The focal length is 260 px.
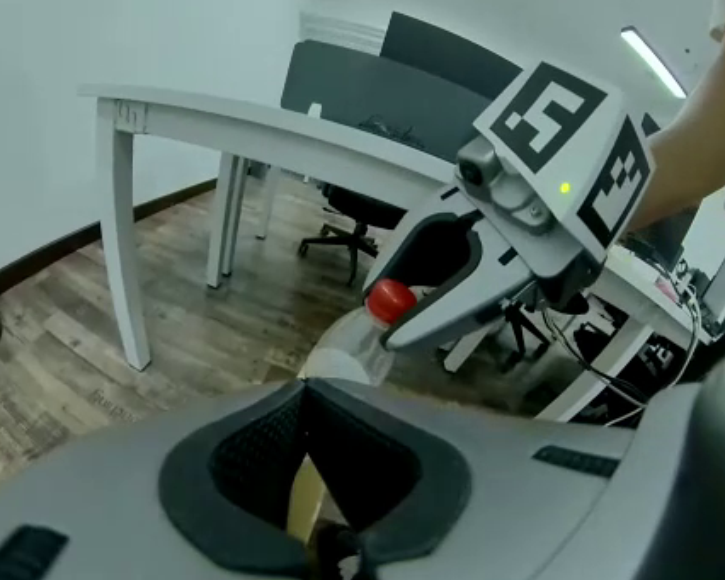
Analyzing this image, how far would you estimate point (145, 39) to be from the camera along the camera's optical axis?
0.558m

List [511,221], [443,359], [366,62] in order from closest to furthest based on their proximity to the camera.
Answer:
[511,221] → [366,62] → [443,359]

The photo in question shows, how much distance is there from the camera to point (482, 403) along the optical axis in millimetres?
1122

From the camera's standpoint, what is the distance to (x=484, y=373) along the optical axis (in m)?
1.301

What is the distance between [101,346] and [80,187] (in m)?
0.765

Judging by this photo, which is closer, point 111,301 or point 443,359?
point 111,301

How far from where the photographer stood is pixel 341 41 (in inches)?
92.47

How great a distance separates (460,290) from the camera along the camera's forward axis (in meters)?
0.147

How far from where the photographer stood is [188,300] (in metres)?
0.881

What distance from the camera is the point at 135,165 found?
36.81 inches

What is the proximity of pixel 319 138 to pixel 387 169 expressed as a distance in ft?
0.296

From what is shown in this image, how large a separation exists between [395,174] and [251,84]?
236.5 centimetres

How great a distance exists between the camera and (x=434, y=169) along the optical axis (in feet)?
0.954

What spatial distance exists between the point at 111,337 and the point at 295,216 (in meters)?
1.603

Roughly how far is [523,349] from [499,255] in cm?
175.7

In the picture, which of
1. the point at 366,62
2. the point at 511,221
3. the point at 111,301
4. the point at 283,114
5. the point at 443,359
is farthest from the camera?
the point at 443,359

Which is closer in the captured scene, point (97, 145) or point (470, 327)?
point (470, 327)

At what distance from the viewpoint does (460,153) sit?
14.2 centimetres

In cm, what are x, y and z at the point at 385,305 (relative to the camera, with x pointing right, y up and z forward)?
(1.5, -1.0, 17.3)

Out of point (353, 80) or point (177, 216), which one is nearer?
point (353, 80)

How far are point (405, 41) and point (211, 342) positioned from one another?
1.260 metres

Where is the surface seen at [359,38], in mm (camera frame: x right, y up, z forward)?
(147, 3004, 2279)

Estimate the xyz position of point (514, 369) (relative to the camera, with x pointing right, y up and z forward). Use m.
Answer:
(0.874, -0.462, 1.421)
